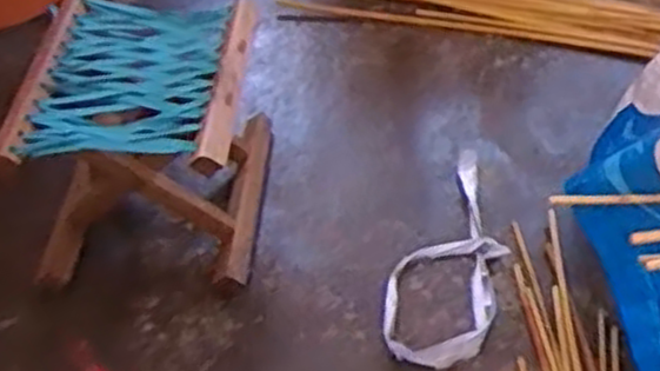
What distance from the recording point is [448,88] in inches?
52.10

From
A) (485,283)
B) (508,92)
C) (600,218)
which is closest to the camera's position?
(600,218)

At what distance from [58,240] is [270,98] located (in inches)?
14.38

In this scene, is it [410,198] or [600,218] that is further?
[410,198]

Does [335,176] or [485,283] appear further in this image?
[335,176]

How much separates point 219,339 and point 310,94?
433 mm

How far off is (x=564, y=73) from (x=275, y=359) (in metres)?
0.63

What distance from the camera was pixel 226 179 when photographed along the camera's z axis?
1.19m

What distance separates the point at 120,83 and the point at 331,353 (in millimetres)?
391

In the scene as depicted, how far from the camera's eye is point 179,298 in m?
1.08

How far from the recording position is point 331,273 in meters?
1.11

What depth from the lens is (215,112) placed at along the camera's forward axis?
98.5 cm

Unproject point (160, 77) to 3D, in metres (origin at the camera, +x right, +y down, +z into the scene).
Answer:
(-0.194, -0.124, 1.034)

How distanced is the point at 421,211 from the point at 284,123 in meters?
0.26

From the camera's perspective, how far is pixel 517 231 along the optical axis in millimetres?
1127

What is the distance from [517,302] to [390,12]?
0.59 m

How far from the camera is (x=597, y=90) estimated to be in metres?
1.28

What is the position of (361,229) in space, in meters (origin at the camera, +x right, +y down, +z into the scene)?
(0.041, 0.056, 1.161)

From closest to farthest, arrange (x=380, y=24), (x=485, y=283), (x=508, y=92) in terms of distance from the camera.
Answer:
(x=485, y=283), (x=508, y=92), (x=380, y=24)

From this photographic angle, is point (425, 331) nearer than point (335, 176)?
Yes

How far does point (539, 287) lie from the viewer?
107.4 centimetres

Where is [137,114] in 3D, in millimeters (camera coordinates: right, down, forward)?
(-214, -78, 1003)

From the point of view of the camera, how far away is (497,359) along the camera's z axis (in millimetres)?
1004
